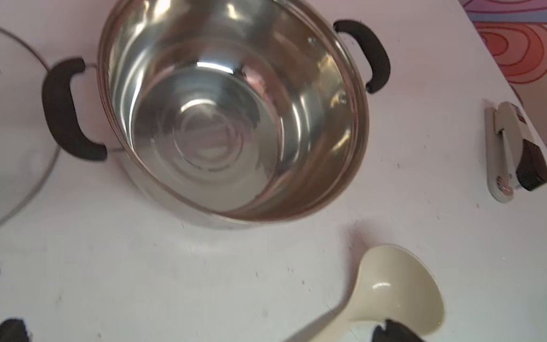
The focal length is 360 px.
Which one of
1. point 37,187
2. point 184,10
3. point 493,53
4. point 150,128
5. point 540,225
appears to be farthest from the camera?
point 493,53

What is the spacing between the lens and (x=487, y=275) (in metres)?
0.532

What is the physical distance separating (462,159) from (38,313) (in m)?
0.583

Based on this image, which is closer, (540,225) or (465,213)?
(465,213)

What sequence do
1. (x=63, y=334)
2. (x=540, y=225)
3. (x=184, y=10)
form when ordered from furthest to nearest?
(x=540, y=225), (x=184, y=10), (x=63, y=334)

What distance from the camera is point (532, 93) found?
76.4cm

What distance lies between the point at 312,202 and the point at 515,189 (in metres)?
0.422

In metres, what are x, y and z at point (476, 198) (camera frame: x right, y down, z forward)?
(0.275, 0.032, 0.579)

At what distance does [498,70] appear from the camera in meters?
0.721

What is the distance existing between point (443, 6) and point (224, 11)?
1.705ft

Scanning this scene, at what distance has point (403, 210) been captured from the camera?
20.26 inches

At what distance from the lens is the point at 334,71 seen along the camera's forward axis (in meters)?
0.406

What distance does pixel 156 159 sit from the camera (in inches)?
15.12

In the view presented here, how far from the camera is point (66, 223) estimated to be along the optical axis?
32.3 centimetres

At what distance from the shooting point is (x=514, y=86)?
0.789 meters

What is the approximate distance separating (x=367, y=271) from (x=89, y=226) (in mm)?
317

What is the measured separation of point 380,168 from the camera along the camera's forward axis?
20.68 inches

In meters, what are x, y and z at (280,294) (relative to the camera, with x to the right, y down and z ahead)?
(0.003, 0.121, 0.401)

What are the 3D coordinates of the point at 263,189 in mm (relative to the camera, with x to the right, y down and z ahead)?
(-16, 19, 437)

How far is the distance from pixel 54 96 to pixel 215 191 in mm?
208

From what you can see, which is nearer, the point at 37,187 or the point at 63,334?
the point at 63,334

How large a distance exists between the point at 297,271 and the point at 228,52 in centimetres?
25.3

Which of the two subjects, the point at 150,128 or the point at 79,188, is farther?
the point at 150,128
